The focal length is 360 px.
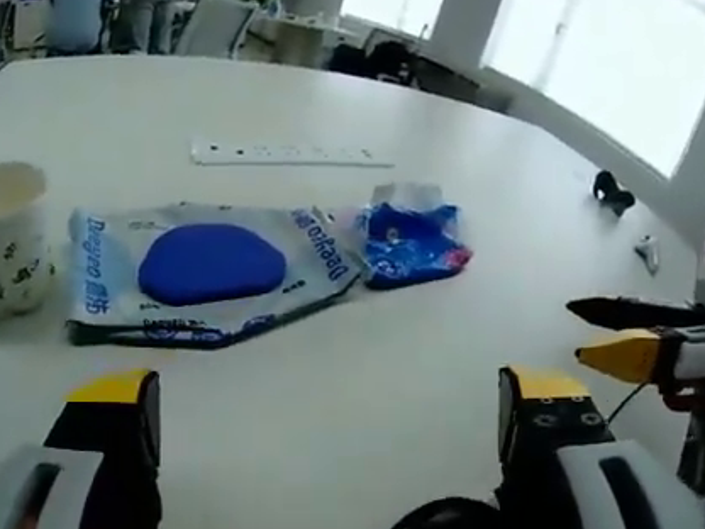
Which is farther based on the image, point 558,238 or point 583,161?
point 583,161

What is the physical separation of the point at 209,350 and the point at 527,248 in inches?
16.78

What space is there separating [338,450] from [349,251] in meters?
0.154

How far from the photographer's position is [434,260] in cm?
34.7

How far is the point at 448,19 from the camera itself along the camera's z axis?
258.9 cm

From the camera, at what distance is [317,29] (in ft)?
9.057

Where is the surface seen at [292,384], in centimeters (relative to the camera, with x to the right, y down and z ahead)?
(-3.6, 7.5, 21.3)

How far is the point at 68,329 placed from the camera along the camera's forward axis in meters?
0.174

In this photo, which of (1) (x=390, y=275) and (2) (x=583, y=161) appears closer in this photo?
(1) (x=390, y=275)

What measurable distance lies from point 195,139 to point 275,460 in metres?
0.389

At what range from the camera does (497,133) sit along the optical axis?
40.56 inches

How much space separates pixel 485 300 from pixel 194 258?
0.882 ft

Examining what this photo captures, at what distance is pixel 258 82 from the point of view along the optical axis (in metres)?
0.682

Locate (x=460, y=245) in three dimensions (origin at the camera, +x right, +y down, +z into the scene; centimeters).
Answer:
(11.5, -1.9, 37.1)

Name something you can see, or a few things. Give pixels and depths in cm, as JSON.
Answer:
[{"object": "white bench", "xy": [453, 177], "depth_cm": 57.4}]

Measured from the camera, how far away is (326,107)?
0.659m

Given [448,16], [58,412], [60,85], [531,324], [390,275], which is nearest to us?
[58,412]

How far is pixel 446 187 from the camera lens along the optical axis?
0.529 m
